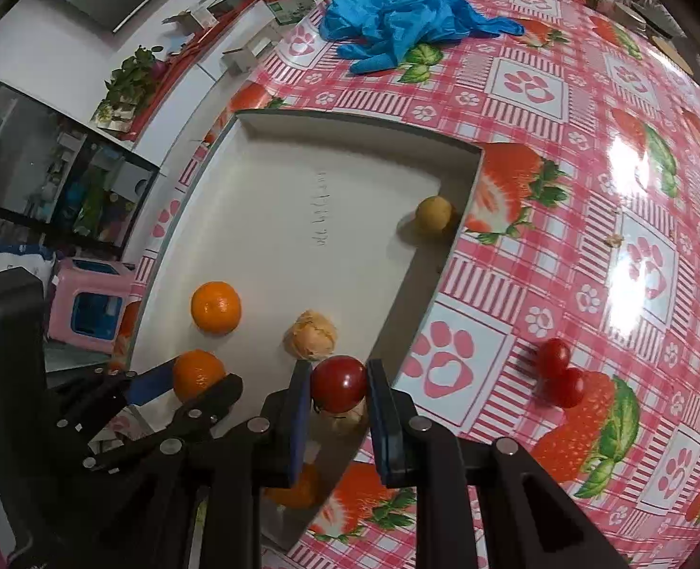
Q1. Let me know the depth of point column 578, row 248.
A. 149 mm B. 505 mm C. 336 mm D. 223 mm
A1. A

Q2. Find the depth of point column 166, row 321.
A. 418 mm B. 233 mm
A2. B

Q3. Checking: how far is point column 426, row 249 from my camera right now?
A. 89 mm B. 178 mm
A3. B

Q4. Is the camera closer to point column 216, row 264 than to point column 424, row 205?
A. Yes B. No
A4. B

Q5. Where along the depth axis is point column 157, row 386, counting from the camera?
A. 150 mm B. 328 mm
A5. A

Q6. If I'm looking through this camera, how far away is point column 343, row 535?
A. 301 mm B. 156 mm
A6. B

